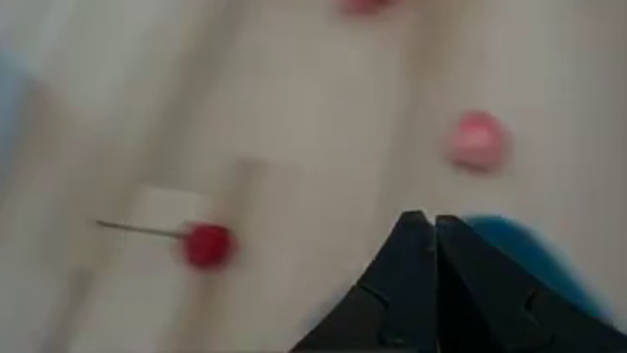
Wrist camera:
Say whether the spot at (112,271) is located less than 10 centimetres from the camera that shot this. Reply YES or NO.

NO.

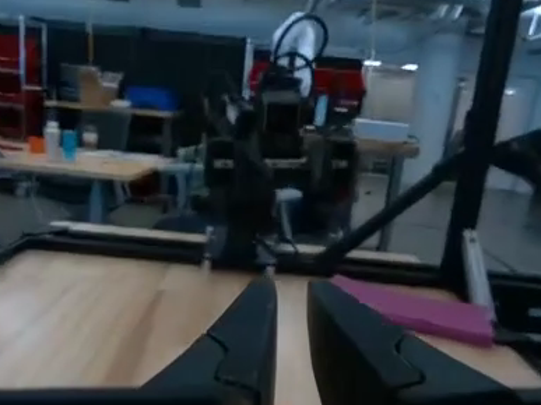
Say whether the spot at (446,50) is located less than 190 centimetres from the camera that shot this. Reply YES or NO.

NO.

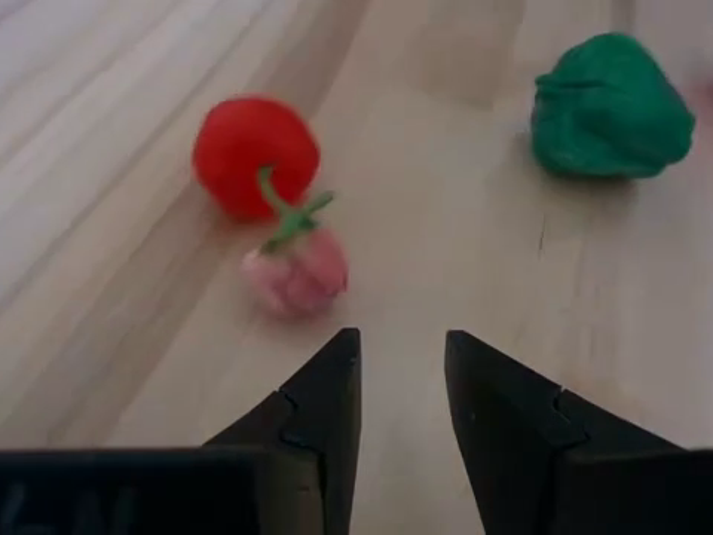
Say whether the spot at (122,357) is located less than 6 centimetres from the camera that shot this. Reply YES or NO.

NO.

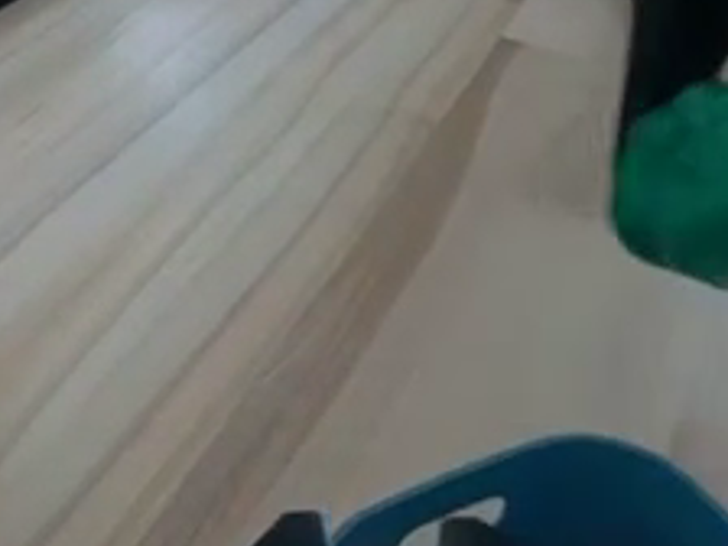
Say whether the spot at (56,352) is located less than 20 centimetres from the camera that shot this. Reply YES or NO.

NO.

